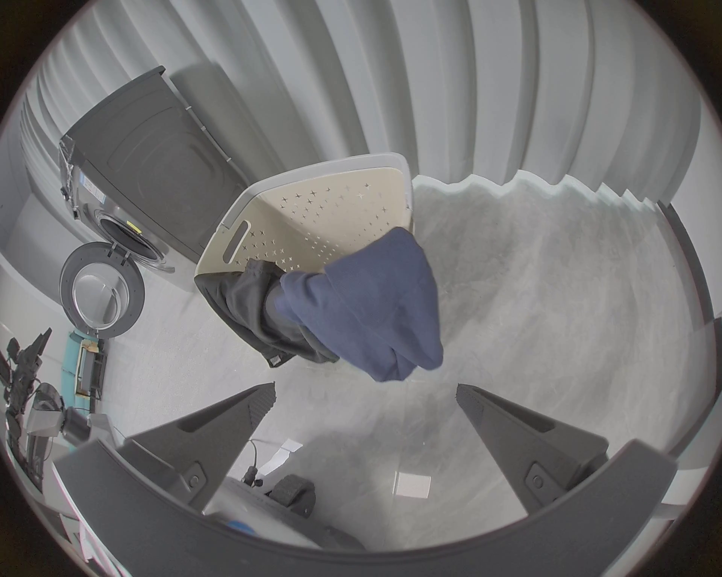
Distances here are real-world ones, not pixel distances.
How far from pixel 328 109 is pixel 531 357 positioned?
93.1 centimetres

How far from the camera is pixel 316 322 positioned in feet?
0.605

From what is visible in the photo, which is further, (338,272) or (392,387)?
(392,387)

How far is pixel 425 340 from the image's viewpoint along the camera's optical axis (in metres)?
0.204

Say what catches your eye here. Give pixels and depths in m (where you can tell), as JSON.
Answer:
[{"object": "navy garment", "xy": [376, 308], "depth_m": 0.167}, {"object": "small white slip", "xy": [412, 484]}]

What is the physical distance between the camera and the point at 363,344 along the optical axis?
0.659 ft

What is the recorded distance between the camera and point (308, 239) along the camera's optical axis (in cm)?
53.5

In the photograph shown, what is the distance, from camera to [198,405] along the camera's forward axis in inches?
22.55

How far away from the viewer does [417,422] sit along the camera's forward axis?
392 millimetres

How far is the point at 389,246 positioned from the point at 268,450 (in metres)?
0.662

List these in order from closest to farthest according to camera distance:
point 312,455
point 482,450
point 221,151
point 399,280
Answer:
point 399,280
point 482,450
point 312,455
point 221,151

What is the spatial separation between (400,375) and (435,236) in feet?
1.531

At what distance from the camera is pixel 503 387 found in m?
0.368

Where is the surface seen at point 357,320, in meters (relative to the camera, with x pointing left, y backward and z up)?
(0.004, -0.175, -0.030)

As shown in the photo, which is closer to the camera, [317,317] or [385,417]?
[317,317]

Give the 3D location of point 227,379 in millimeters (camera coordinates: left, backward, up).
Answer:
(494, -588, -336)

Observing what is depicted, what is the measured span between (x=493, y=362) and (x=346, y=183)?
0.516m

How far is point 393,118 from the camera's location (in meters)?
0.507
